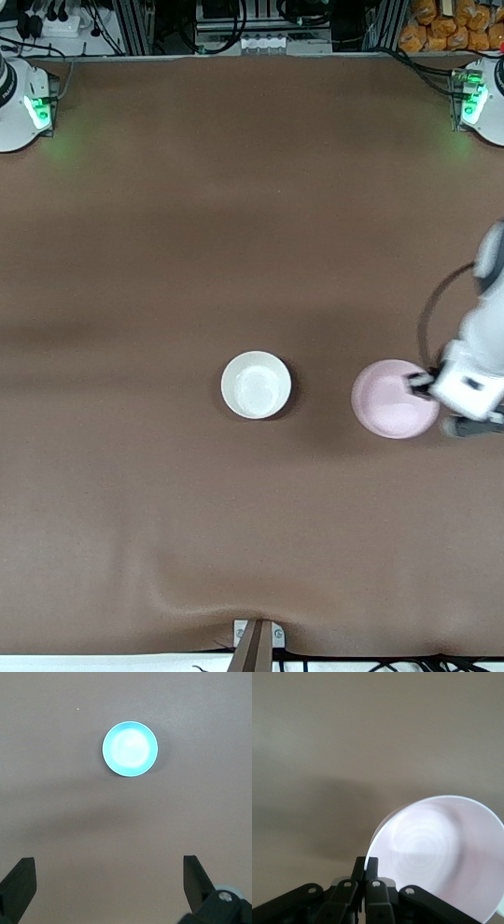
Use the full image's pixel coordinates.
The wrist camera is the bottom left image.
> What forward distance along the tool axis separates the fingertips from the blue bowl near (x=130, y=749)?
17.0 in.
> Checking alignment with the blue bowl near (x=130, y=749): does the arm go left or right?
Right.
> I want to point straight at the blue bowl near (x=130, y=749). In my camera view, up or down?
Up.
